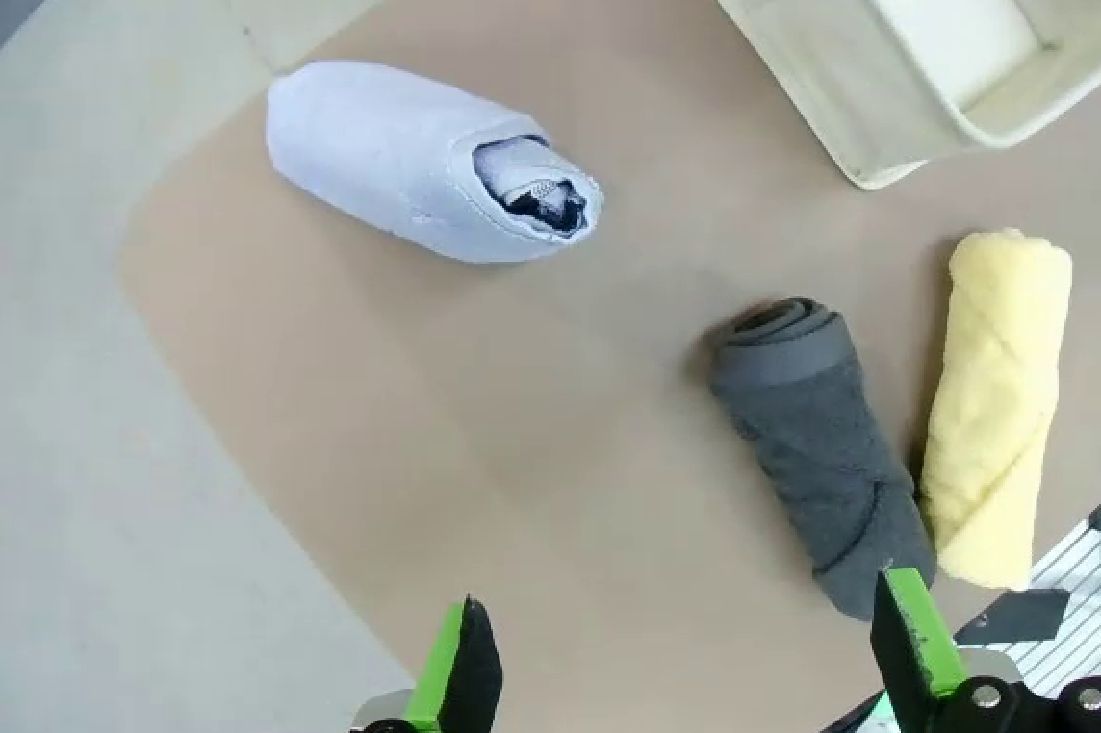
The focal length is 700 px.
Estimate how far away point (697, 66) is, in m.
0.390
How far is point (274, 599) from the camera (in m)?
1.319
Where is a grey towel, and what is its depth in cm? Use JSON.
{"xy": [786, 378], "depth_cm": 35.1}
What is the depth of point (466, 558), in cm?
43.5
